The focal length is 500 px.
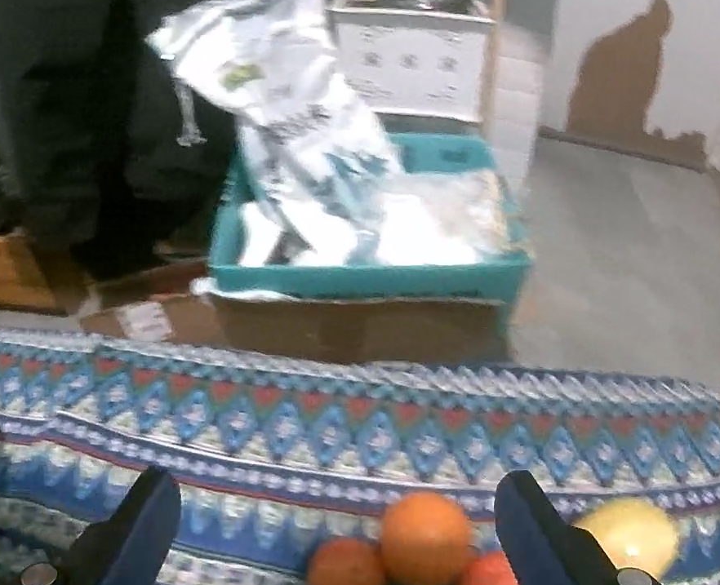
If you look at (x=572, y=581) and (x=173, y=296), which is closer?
(x=572, y=581)

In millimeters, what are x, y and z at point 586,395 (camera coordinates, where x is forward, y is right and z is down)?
(376, 186, 80)

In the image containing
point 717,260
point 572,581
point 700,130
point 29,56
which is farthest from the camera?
point 700,130

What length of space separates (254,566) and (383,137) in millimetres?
549

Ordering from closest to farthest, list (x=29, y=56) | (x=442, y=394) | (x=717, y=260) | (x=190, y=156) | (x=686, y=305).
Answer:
(x=442, y=394), (x=29, y=56), (x=190, y=156), (x=686, y=305), (x=717, y=260)

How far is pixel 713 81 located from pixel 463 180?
4.796 ft

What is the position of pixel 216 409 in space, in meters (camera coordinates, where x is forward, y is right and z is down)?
(0.374, -0.112, 0.090)

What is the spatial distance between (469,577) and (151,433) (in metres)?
0.258

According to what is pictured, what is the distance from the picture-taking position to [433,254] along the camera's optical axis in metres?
0.560

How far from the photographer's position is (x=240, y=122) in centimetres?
53.5

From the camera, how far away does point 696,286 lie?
1.061 metres

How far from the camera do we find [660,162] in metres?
1.507

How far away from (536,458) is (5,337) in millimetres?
511

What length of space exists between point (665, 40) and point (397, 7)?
43.51 inches

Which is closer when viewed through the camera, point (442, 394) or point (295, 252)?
point (442, 394)

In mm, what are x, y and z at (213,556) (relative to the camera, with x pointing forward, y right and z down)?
(302, -101, 181)

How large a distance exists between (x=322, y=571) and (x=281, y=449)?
10.9cm

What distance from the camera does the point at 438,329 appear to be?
23.52 inches

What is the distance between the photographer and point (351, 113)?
64.0 cm

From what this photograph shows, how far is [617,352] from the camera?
0.912m

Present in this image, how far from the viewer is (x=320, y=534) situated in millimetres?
322

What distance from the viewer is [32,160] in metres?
0.526

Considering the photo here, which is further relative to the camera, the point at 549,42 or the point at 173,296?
the point at 549,42
